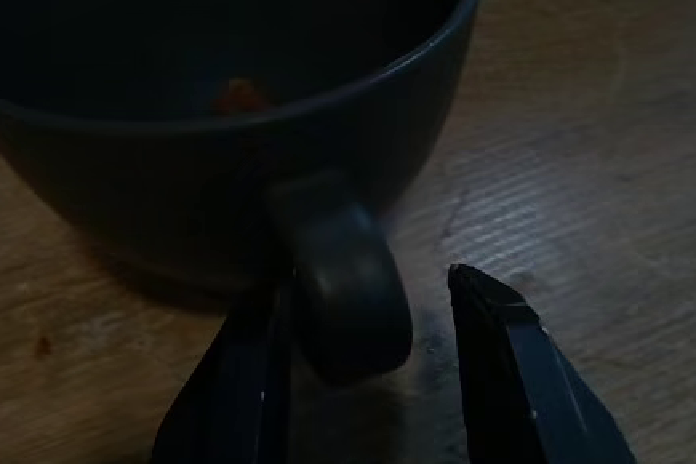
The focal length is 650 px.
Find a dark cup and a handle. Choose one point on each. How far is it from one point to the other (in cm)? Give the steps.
Dark cup: pixel (204, 68), depth ≈ 17.7 cm
Handle: pixel (340, 284), depth ≈ 9.1 cm
Offset in the image plane ≈ 6.2 cm
Depth offset = 17.7 - 9.1 = 8.6 cm
Straight-line distance = √(offset in the image plane² + depth offset²) = √(6.2² + 8.6²) = 10.6 cm
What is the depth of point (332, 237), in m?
0.095
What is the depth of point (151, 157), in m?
0.095
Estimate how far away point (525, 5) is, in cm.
25.2
